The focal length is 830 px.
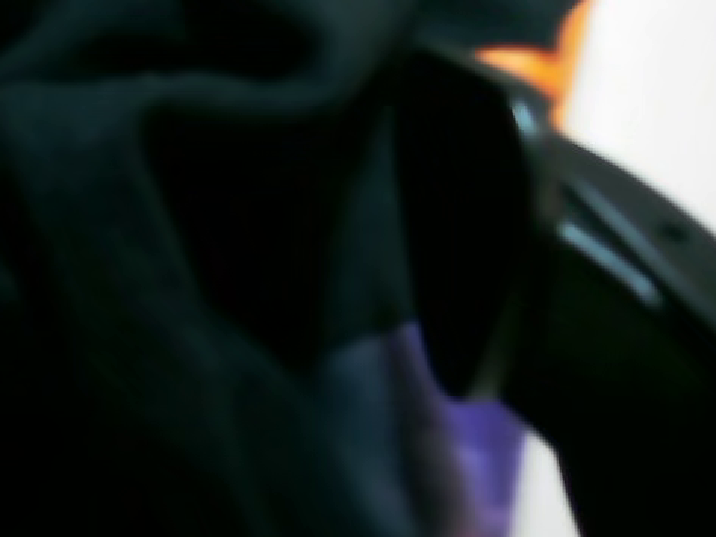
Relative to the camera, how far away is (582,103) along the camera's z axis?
219 mm

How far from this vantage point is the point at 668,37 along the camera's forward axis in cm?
24.6

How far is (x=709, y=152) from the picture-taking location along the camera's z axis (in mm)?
231

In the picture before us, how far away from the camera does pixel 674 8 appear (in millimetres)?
251
